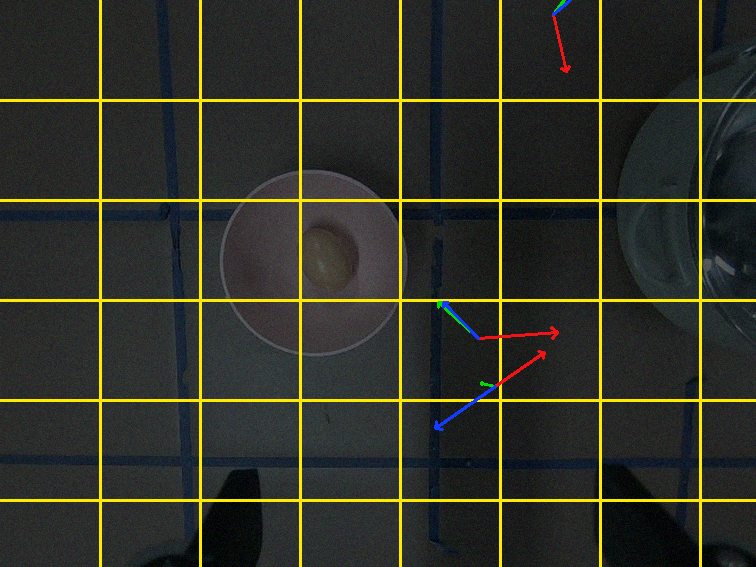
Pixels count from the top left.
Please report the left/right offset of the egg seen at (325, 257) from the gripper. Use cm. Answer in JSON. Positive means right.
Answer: {"right_cm": -6.0}
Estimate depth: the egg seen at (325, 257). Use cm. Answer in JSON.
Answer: {"value_cm": 46.0}
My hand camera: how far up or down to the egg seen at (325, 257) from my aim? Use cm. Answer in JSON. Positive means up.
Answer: {"up_cm": 4.9}
